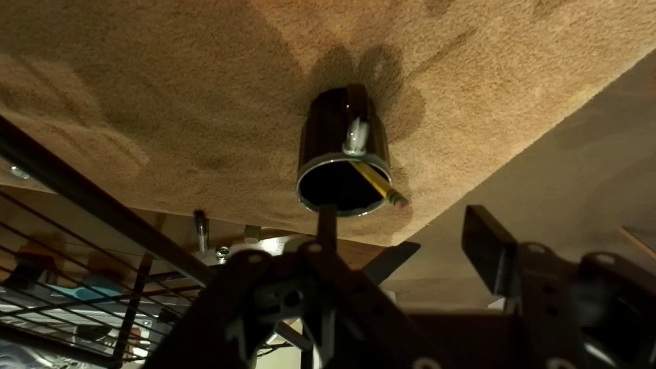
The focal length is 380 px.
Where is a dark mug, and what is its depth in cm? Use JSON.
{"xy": [342, 136], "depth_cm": 26.1}
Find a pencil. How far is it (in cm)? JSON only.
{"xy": [388, 192], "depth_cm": 25.8}
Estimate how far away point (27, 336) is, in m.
0.414
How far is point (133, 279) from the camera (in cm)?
60.9
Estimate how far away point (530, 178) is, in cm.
156.5
